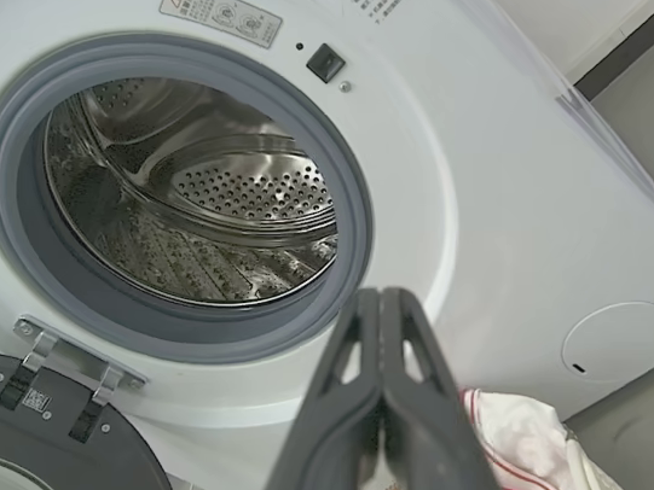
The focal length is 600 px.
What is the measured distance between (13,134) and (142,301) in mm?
226

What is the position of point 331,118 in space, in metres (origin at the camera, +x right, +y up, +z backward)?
(0.004, 0.100, -0.478)

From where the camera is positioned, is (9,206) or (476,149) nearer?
(476,149)

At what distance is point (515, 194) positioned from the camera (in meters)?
0.48

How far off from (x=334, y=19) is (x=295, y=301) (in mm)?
297

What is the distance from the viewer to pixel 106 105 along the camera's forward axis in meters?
0.88

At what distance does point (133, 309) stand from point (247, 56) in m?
0.32

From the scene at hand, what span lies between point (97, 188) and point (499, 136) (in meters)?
0.61

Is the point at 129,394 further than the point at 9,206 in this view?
Yes

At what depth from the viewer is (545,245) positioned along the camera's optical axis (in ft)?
1.67

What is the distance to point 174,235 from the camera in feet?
3.14

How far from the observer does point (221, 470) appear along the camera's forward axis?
0.73 metres

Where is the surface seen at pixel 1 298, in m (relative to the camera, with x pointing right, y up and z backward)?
(-0.324, -0.054, -0.616)

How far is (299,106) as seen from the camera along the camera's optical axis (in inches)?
18.53

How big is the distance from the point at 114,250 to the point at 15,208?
28.7 centimetres

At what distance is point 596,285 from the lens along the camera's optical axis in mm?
531

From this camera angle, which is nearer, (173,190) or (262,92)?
(262,92)

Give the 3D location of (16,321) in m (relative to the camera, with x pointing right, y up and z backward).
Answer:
(-0.317, -0.079, -0.629)

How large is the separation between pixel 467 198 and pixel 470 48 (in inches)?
4.76

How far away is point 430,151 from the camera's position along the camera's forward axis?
479 mm

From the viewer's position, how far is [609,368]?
1.942ft

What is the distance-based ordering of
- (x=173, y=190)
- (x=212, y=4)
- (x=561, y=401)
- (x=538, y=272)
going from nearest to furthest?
(x=212, y=4), (x=538, y=272), (x=561, y=401), (x=173, y=190)

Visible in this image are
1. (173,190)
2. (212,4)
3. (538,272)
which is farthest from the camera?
(173,190)
